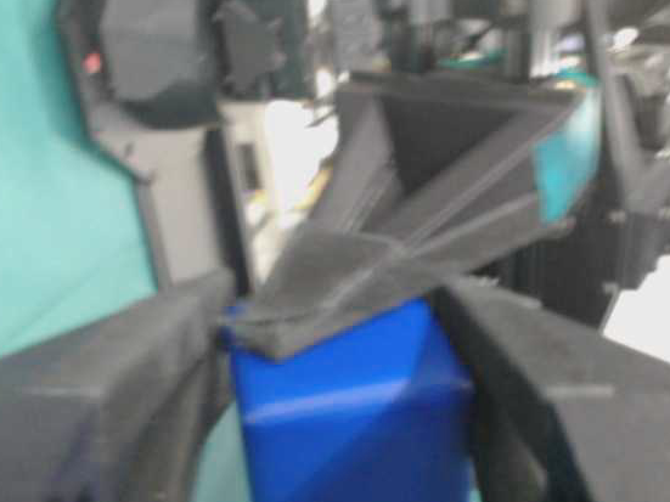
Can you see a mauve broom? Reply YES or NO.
NO
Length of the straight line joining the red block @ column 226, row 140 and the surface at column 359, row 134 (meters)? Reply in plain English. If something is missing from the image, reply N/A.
N/A
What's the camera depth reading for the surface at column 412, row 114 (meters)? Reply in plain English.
Relative to the camera, the surface at column 412, row 114 sits at a depth of 0.185 m.
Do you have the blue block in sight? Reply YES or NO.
YES
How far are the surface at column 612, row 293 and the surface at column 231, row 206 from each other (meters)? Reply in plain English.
The real-world distance between the surface at column 612, row 293 and the surface at column 231, row 206 is approximately 0.526 m.
